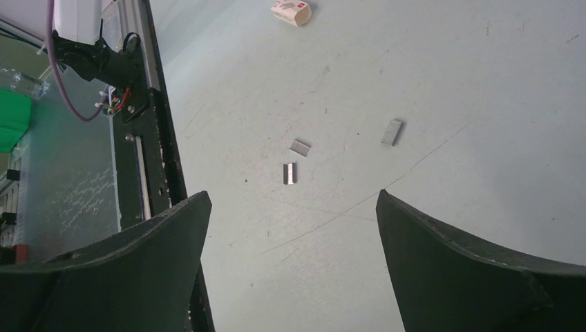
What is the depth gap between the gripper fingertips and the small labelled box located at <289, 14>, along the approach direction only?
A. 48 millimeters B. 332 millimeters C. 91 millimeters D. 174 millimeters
B.
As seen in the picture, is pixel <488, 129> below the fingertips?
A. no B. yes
A.
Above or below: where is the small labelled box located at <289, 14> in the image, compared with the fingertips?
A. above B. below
A.
